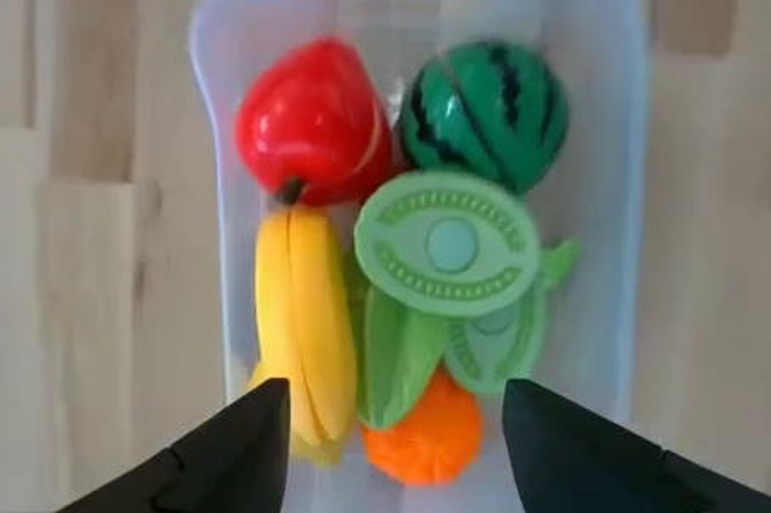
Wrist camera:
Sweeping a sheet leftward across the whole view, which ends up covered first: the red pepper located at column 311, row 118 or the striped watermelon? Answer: The striped watermelon
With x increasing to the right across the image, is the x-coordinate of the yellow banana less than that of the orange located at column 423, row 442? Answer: Yes
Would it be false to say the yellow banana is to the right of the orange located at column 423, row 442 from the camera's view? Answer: Yes
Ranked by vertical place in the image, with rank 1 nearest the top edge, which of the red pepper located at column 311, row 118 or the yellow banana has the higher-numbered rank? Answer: The yellow banana
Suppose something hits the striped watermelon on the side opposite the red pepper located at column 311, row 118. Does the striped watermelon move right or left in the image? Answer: Left
